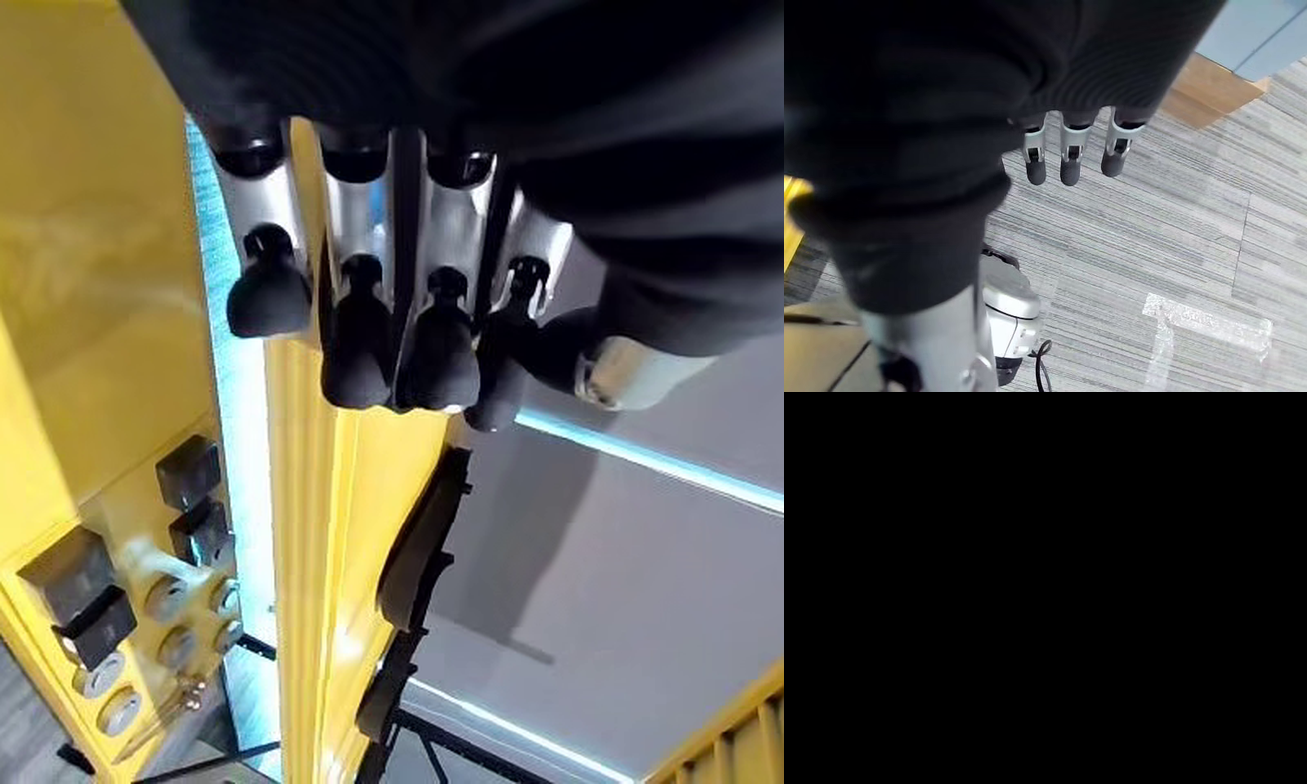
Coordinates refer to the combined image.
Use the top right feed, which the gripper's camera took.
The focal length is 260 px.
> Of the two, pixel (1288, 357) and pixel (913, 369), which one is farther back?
pixel (1288, 357)
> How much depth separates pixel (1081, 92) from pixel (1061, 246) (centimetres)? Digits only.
54.4
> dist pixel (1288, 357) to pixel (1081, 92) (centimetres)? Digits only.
105.0
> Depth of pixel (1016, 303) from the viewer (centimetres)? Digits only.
29.1
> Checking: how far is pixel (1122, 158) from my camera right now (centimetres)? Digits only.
17.3
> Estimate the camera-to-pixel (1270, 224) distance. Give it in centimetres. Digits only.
76.2
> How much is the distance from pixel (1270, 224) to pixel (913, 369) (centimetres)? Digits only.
100.5
